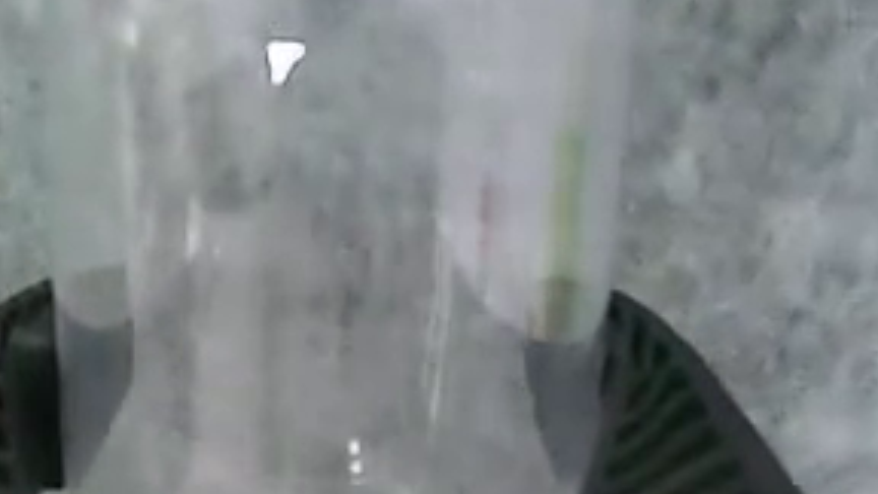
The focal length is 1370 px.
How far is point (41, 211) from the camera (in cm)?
13.5
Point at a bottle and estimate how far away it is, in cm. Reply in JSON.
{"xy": [336, 132], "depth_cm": 13.0}
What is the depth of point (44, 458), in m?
0.108
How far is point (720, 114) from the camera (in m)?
0.145
